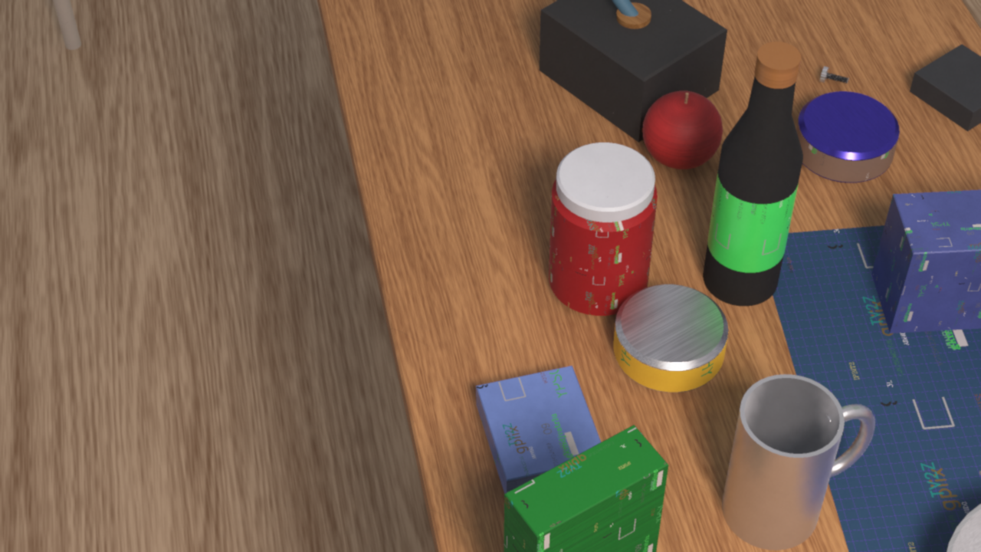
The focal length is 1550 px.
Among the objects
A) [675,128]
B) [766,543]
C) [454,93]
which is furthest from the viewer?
[454,93]

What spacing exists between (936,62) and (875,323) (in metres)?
0.300

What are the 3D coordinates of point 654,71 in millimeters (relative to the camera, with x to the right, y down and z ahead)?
(138, -171, 1300)

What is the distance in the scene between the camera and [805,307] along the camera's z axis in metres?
1.222

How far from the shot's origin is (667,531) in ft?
3.563

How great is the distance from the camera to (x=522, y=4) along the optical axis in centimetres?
147.6

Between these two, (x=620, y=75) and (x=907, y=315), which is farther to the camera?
(x=620, y=75)

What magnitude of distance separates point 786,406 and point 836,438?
63mm

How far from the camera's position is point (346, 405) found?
7.264 feet

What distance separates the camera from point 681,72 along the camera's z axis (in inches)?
52.27

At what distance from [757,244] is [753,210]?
3.7 cm

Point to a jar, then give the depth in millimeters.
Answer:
[601, 227], 1139 millimeters

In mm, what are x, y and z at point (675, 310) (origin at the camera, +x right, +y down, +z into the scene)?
(140, 26, 1175)

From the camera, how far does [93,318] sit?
7.624 feet

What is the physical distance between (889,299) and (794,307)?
0.073 meters

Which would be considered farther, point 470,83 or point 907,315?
point 470,83

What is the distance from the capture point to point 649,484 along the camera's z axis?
3.047 ft

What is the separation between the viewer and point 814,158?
51.47 inches
